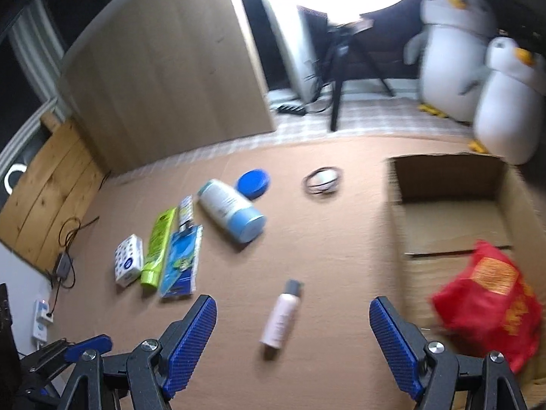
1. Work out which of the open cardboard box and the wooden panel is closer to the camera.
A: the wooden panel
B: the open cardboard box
B
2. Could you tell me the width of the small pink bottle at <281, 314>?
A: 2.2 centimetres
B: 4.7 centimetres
A
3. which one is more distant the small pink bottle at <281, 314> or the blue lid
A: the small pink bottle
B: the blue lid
B
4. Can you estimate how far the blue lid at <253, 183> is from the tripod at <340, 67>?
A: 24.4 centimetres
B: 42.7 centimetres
A
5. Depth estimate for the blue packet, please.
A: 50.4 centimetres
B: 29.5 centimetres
B
